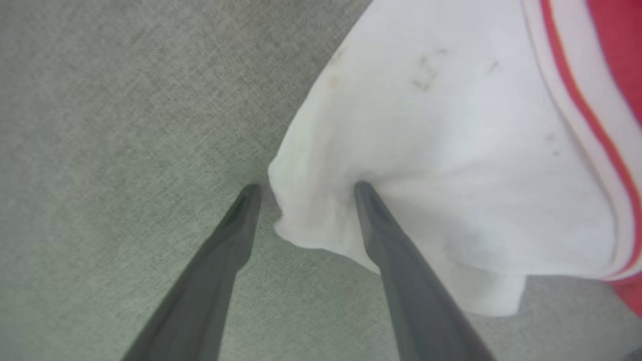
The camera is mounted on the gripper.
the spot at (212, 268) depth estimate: 0.07 meters.
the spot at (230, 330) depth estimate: 0.13 meters.
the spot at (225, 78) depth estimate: 0.08 meters.
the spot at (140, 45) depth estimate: 0.08 meters.
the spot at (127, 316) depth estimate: 0.13 meters.
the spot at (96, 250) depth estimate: 0.11 meters.
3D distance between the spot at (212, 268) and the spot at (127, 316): 0.11 meters.
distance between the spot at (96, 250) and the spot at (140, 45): 0.10 meters.
